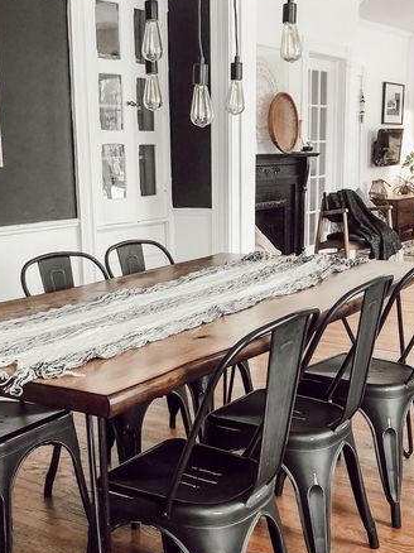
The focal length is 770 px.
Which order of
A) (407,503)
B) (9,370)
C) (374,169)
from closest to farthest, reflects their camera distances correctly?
(9,370) < (407,503) < (374,169)

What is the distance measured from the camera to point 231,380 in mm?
2897

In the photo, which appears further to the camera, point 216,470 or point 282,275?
point 282,275

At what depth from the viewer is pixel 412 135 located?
12.5 metres

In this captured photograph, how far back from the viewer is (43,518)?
9.01ft

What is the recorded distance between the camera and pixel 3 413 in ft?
8.19

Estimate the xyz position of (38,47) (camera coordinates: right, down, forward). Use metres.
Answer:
(-0.90, -1.22, 4.15)

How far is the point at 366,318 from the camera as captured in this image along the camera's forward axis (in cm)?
230

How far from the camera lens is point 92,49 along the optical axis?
14.7 ft

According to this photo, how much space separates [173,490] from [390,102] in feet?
34.1

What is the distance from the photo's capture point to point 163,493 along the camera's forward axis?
190 cm

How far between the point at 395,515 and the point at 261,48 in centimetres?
539

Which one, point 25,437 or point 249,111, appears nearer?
point 25,437

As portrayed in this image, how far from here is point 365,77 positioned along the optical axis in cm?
1055

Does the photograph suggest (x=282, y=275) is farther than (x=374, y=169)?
No

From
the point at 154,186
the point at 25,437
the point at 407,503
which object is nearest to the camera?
the point at 25,437

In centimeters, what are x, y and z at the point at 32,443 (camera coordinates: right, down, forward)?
(-53, 51, 231)

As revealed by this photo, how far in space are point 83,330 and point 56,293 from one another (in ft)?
2.41

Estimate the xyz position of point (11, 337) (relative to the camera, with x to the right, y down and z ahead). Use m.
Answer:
(-0.55, 0.17, 2.16)

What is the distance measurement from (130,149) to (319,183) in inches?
177

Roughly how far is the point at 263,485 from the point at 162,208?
333 centimetres

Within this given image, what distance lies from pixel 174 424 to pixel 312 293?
116 cm

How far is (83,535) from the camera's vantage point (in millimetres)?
2614
